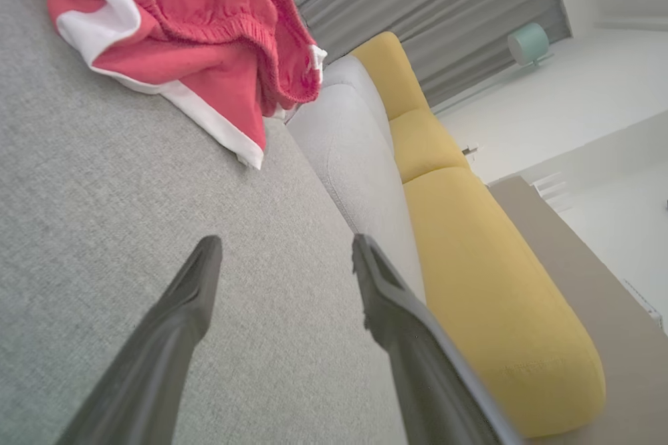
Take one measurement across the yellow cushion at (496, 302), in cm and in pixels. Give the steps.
Real span ≈ 113.4 cm
Endpoints: (411, 180), (582, 424)
Span in pixels = sqrt((582 - 411)^2 + (424 - 180)^2) = 298 px
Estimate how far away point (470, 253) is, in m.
1.060
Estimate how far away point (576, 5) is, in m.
2.802
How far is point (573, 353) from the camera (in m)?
0.698
